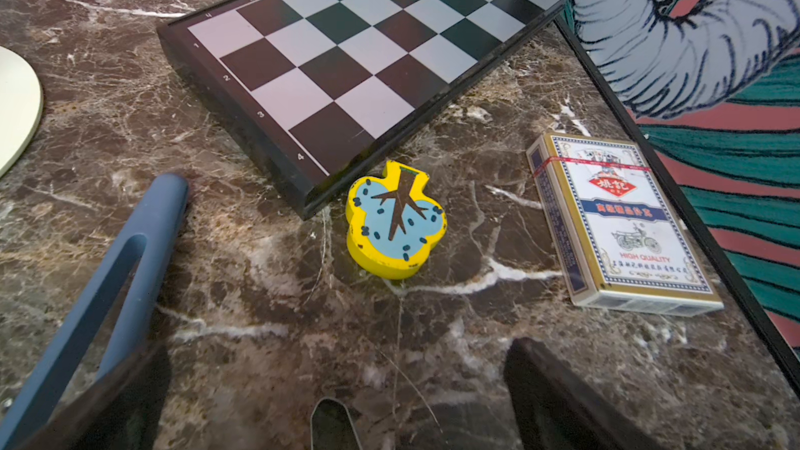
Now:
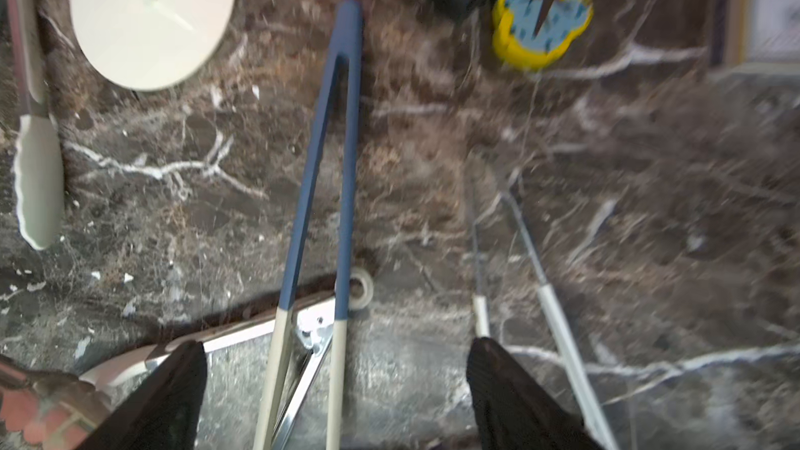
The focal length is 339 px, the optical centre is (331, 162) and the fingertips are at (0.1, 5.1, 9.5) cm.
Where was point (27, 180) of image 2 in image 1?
out of view
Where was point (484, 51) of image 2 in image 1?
[337, 254]
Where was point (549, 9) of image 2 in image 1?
[402, 211]
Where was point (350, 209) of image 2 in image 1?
out of view
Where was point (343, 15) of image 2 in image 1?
[157, 189]
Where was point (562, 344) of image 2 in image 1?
out of view
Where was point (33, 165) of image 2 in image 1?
out of view
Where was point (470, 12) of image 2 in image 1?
[317, 205]
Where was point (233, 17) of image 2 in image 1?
[3, 178]
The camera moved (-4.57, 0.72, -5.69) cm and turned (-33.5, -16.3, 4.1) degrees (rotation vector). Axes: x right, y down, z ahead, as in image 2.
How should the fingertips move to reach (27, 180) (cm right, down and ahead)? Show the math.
Same point in image 1: out of view, so can't triangulate
Estimated depth ≈ 23.9 cm
Right of the camera ≈ -21.5 cm
Down from the camera ≈ 1.1 cm
Offset = (right, down, depth) - fingertips = (-21.5, 1.1, 23.9) - (0.1, 5.1, 9.5) = (-21.6, -4.0, 14.4) cm
Between the fingers? no
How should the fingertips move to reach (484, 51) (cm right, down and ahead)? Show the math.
Same point in image 1: (337, 254)
Lens distortion: small
Without the rotation = (337, 254) rotated by (33.5, 16.3, -4.1) degrees = (440, 43)
Shift in x = 440 - 484 = -44 px
Pixels from centre = 440 - 331 = 109 px
Depth = (focal length · move right - pixels from centre · move ahead) / shift = (339 · (-4.57) - 109 · (-5.69)) / (-44) = (-1549.23 - (-620.21)) / (-44) = -929.02 / (-44) = 21.1 cm
Right of the camera ≈ 9.5 cm
Down from the camera ≈ -6.5 cm
Offset = (right, down, depth) - fingertips = (9.5, -6.5, 21.1) - (0.1, 5.1, 9.5) = (9.4, -11.6, 11.6) cm
Between the fingers? no
